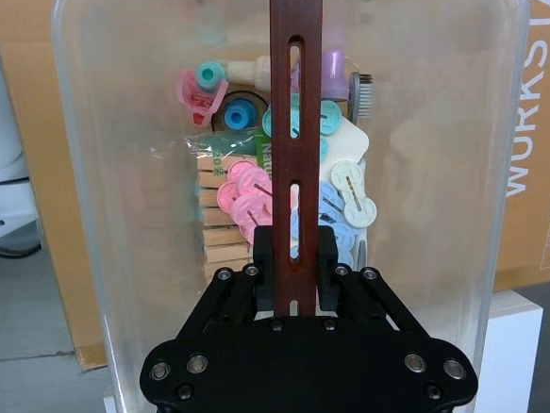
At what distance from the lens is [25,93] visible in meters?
0.294

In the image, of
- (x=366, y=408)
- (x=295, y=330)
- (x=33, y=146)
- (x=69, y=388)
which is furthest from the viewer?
(x=69, y=388)

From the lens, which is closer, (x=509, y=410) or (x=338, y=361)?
(x=338, y=361)

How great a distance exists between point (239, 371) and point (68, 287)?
30.8cm

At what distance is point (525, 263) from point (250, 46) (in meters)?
0.429

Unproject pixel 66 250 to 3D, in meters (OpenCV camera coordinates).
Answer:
(-0.194, 0.041, 0.339)

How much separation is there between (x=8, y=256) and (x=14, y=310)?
0.142m

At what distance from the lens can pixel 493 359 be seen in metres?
0.459

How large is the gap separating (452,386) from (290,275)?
0.075 m

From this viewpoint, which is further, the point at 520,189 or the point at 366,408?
the point at 520,189

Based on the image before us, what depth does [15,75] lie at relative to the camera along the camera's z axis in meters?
0.289

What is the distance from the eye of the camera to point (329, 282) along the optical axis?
0.508 ft

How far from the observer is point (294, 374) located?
0.107 meters

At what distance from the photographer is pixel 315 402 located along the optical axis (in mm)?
99

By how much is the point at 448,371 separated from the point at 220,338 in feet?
0.225

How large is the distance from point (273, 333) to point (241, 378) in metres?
0.019

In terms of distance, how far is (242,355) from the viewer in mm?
113

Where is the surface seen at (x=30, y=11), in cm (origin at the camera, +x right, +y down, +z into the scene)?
(-19.0, -15.1, 27.8)

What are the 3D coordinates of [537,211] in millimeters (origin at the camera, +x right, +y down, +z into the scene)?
(318, 6, 450)

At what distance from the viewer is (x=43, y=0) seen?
0.277 meters

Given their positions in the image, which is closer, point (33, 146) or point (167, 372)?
point (167, 372)

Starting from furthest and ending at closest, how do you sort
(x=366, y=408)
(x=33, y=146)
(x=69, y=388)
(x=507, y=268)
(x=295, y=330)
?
(x=69, y=388)
(x=507, y=268)
(x=33, y=146)
(x=295, y=330)
(x=366, y=408)

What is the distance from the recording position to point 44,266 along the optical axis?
32.48 inches
